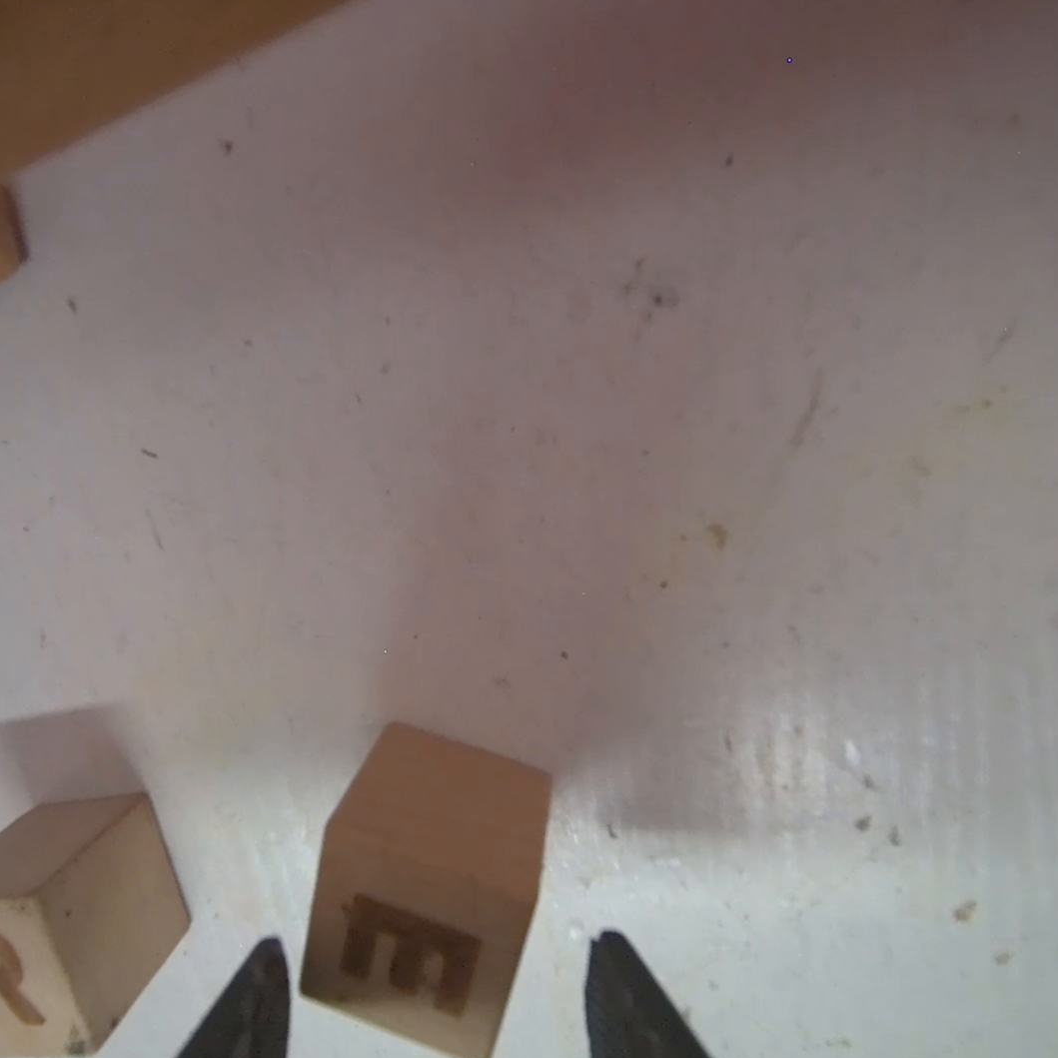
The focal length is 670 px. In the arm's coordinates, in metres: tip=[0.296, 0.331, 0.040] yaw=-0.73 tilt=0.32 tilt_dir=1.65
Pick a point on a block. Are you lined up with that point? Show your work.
Block: pixel (435, 830)
Where the gripper would land: (455, 974)
Offset right in the picture ~ -0.004 m
Offset up in the picture ~ 0.017 m
Picture right, in the arm's axes = (cos(yaw), sin(yaw)) = (cos(-0.73), sin(-0.73)) = (0.745, -0.667)
Picture up, in the arm's axes = (-sin(yaw), cos(yaw)) = (0.667, 0.745)
Move = offset right * picture right + offset up * picture up = -0.004 * (0.745, -0.667) + 0.017 * (0.667, 0.745) = (0.008, 0.015) m
Goal = tip + move = (0.296, 0.331) + (0.008, 0.015) = (0.304, 0.346) m
Distance to move = sqrt(0.008**2 + 0.015**2) = 0.017 m
Lined up (within 0.02 m)? 0.017 < 0.02, so yes
